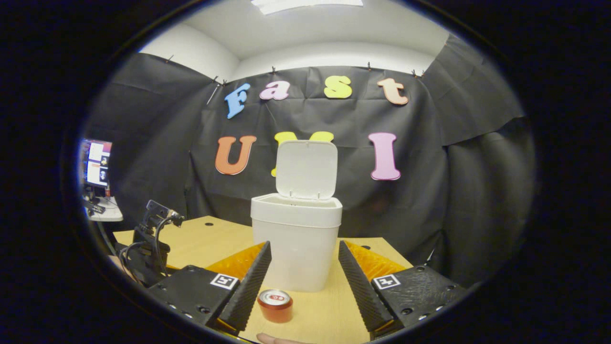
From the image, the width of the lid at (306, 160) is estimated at 19.1 centimetres.
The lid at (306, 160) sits 47.0 centimetres from the camera.
